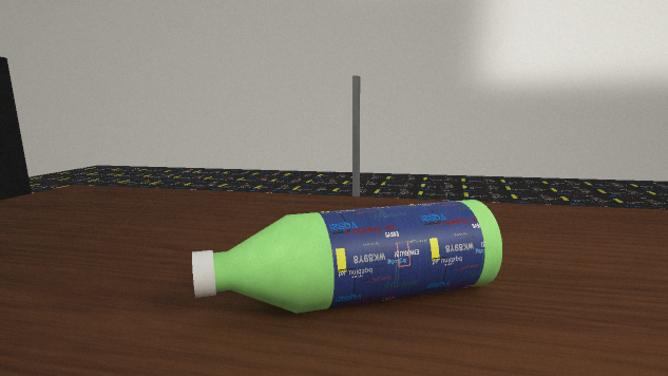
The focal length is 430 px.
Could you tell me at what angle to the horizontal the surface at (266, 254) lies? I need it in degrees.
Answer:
approx. 55 deg
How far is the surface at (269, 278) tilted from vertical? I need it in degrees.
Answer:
approx. 2 deg
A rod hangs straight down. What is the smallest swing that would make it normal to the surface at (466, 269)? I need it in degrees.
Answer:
approx. 77 deg
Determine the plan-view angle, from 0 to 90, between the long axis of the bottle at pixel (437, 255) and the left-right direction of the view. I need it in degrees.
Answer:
approx. 17 deg
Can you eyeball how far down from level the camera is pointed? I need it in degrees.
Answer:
approx. 11 deg
